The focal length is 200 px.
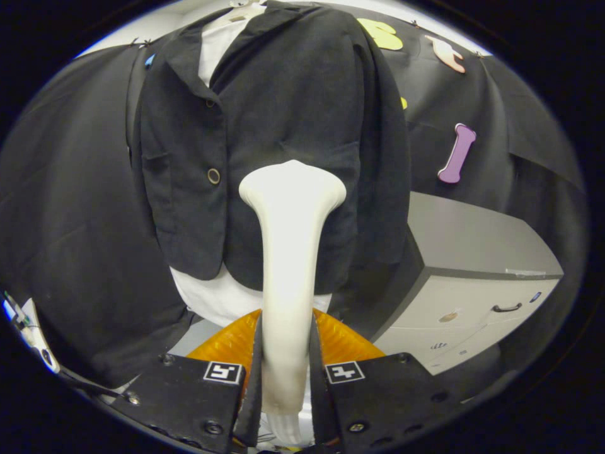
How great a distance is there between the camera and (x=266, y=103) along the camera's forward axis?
0.197 m

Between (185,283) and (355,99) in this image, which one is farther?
(185,283)

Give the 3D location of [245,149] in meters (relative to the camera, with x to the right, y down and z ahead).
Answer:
(-0.068, -0.110, 0.224)

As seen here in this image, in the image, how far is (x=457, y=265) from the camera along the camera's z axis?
0.196m

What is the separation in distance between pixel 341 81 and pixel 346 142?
9.6 centimetres

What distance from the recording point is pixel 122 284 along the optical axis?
0.693 m

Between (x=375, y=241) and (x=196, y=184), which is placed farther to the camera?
(x=375, y=241)

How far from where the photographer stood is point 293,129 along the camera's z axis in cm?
21.0

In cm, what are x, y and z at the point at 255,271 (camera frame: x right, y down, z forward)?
(-6.9, 7.6, 29.0)

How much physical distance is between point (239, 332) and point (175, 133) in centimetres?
30.3

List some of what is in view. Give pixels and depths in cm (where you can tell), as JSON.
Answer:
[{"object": "brass button", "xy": [213, 176], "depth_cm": 24.0}, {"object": "white shirt", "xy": [217, 41]}, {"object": "black jacket", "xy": [283, 120], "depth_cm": 20.5}, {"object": "grey drawer cabinet", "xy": [472, 271]}, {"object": "white garment steamer", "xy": [290, 252], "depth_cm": 13.1}]

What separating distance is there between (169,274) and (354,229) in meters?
1.209

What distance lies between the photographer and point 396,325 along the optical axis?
0.931ft

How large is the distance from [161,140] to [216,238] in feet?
0.678

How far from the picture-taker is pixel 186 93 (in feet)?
0.612

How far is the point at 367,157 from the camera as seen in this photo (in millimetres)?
245

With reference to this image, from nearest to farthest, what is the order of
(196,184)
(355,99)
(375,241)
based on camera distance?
(355,99) → (196,184) → (375,241)

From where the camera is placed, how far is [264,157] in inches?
8.90
